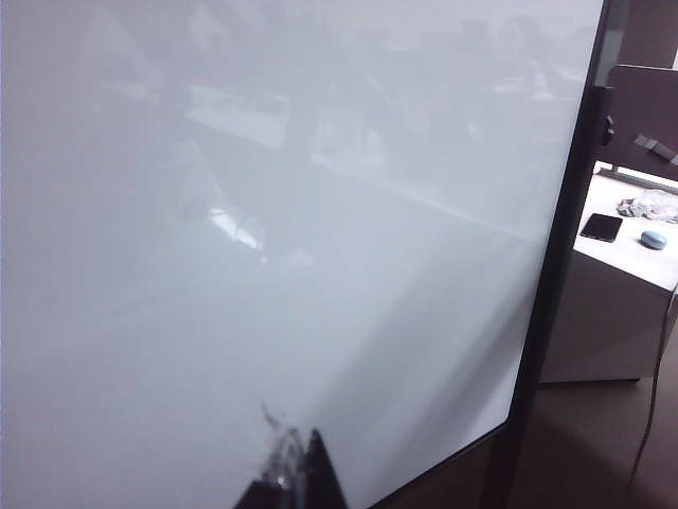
Measured left/right from the fingertips, the whiteboard at pixel (x=266, y=266) sits 0.053 m to the left.
Projected onto the approach axis, the distance from the fingertips to the whiteboard at pixel (x=266, y=266) comes to 0.241 m.
